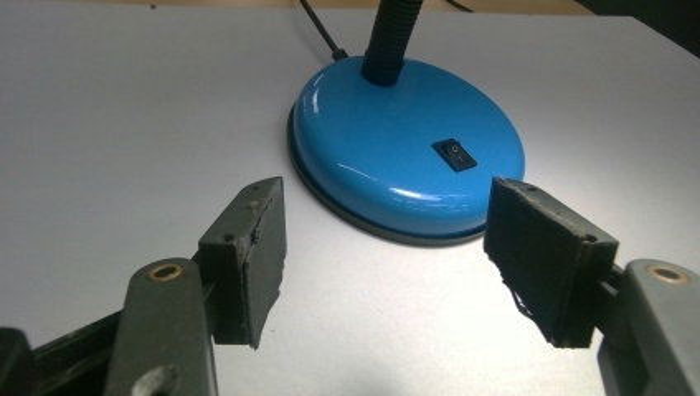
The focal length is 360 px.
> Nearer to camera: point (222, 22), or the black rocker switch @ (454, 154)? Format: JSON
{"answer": "black rocker switch @ (454, 154)"}
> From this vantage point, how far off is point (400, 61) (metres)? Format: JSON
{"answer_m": 0.211}
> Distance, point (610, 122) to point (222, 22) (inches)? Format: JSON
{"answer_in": 12.8}
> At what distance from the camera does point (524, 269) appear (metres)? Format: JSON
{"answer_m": 0.083}
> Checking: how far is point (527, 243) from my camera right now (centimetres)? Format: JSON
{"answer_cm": 8.3}
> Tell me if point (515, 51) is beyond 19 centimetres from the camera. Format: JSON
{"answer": true}
